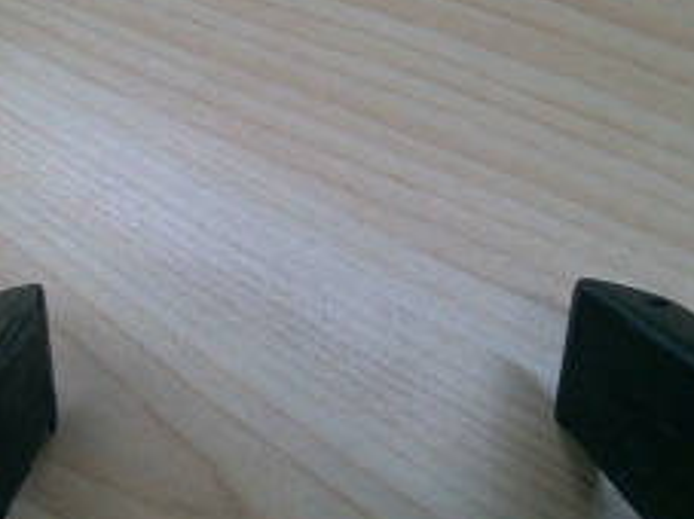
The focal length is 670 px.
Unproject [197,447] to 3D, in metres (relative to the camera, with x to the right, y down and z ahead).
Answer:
(-0.023, 0.028, 0.098)

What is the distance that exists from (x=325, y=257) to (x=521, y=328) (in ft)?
0.113

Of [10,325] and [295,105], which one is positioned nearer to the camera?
[10,325]

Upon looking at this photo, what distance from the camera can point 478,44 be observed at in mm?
149

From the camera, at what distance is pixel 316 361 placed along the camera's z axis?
108 mm

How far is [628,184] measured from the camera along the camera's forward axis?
0.134 meters

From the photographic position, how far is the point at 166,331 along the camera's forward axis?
0.107 m

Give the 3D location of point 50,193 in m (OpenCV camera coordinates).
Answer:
(-0.055, -0.012, 0.117)

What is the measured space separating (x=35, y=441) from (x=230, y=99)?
78 mm

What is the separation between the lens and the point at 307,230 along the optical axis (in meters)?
0.120

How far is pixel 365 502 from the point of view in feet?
0.320

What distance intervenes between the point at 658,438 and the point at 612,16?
0.112m

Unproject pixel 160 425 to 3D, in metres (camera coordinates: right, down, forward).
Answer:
(-0.029, 0.026, 0.099)

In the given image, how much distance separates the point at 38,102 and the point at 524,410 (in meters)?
0.107

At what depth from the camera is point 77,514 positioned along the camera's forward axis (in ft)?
0.297

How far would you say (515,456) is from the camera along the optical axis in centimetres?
10.4

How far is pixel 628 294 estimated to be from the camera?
0.281 ft

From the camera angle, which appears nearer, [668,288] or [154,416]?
[154,416]

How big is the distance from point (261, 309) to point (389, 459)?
0.031m

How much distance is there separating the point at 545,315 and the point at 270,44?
0.078 metres

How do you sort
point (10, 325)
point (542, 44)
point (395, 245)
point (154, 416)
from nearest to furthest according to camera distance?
1. point (10, 325)
2. point (154, 416)
3. point (395, 245)
4. point (542, 44)

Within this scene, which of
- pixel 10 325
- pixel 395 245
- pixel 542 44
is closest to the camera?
pixel 10 325
